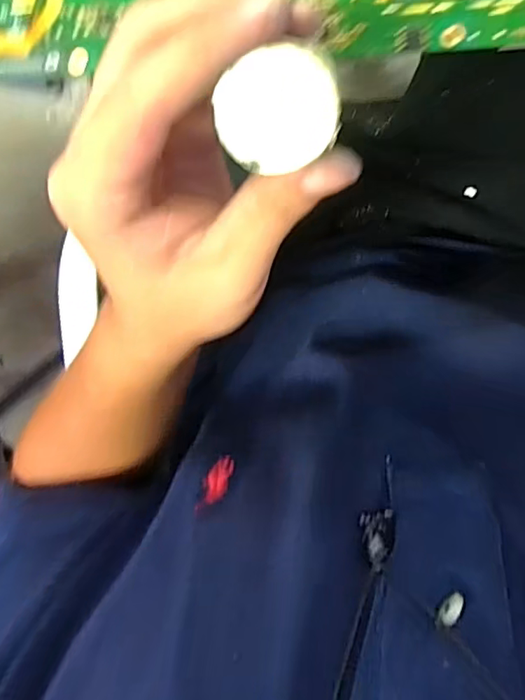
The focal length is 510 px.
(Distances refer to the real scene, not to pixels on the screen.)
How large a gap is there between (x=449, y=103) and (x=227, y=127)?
348mm

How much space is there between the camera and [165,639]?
22.2 cm

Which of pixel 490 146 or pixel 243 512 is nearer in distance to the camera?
pixel 243 512

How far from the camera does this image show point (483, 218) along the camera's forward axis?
0.392 metres

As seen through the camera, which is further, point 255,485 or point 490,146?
point 490,146

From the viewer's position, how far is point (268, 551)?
238mm

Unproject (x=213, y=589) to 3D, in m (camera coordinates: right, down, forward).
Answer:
(-0.016, 0.081, 0.230)

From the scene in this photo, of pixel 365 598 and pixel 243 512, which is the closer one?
pixel 365 598

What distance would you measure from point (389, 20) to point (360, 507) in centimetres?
20.0

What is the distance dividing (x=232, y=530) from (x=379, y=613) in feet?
0.244

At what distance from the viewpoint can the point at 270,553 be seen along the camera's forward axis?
0.237 metres

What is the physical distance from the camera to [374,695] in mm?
183

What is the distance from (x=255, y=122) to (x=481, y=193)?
33.7cm

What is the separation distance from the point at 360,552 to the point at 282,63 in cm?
18.1

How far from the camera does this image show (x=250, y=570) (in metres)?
0.233

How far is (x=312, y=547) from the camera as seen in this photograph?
232 mm

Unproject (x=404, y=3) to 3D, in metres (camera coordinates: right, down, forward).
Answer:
(0.056, -0.135, 0.168)

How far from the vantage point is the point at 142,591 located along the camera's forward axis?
0.245 metres

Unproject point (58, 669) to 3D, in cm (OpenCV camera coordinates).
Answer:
(-7.1, 10.6, 23.8)

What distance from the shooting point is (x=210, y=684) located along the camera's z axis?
206 millimetres

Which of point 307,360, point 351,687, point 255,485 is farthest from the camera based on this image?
point 307,360

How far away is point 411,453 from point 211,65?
20.0 cm

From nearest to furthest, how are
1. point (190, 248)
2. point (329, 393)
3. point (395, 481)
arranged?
point (190, 248)
point (395, 481)
point (329, 393)
